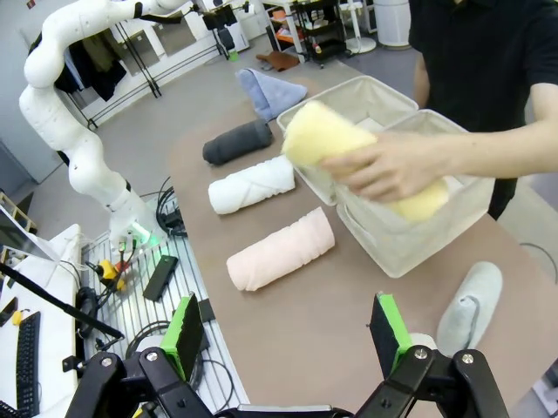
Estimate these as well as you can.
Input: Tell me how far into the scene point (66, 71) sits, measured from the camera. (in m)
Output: I'd say 3.125m.
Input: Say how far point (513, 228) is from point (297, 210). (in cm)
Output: Roughly 139.3cm in a straight line.
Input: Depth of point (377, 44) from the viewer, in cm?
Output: Close to 298.0cm.
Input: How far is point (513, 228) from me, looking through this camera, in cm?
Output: Roughly 138.7cm.
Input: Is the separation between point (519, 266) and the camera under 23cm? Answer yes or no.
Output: No
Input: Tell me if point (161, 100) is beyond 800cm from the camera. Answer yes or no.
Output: No
